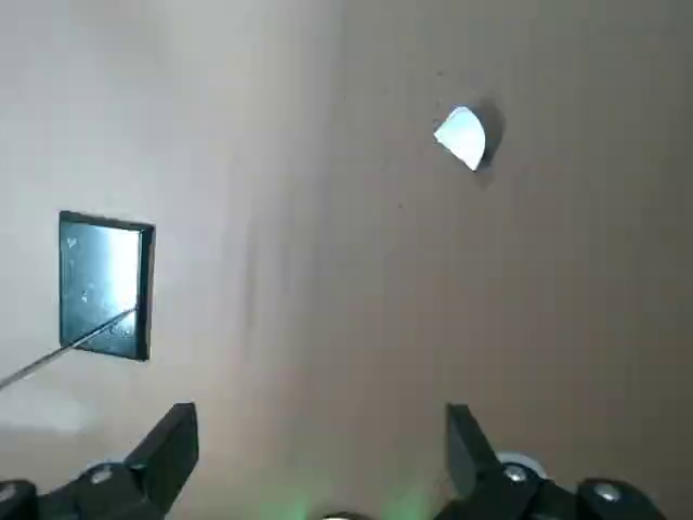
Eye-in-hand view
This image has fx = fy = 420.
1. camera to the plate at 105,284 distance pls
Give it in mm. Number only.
592
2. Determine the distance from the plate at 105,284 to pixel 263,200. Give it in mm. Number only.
258
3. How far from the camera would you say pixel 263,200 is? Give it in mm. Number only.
569
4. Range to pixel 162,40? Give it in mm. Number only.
532
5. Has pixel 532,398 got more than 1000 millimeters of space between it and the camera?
no
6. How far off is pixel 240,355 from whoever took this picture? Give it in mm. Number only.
621
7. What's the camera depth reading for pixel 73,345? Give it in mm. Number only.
560
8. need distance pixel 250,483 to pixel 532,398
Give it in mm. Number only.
458
